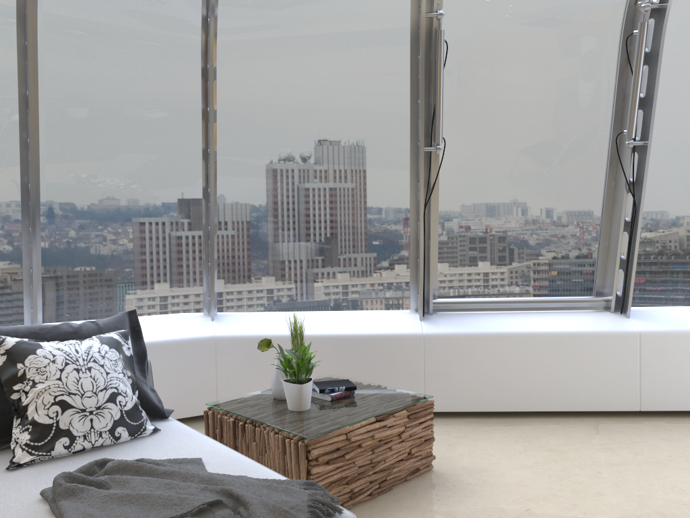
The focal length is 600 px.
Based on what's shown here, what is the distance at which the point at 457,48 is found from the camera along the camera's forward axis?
424 centimetres

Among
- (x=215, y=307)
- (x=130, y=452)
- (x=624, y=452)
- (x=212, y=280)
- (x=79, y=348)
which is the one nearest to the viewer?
(x=130, y=452)

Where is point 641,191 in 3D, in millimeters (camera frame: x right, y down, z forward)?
(2076, -474, 4180)

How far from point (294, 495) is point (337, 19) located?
3.30 metres

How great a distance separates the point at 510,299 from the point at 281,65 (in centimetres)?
247

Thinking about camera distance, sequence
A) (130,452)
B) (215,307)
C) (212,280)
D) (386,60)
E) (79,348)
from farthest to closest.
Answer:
(215,307) > (212,280) > (386,60) > (79,348) > (130,452)

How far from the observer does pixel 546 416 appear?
4.39m

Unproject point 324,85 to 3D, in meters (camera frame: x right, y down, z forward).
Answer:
(-0.15, -1.27, 4.36)

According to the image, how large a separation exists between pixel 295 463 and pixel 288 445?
9cm

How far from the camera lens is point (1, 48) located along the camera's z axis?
12.2ft

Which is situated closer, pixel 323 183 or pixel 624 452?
pixel 624 452

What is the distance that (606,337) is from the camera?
14.1 feet

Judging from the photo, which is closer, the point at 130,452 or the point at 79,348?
the point at 130,452

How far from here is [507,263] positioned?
472 centimetres

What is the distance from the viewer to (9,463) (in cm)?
234

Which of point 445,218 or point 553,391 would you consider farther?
point 445,218

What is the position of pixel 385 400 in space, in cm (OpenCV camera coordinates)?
(23, 79, 333)

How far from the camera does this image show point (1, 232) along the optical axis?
405 cm

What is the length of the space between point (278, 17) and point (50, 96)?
1.62 metres

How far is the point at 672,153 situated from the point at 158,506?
420cm

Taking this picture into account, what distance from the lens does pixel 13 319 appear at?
4261 mm

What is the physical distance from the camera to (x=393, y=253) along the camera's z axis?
4738 mm

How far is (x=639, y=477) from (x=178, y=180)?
3596 mm
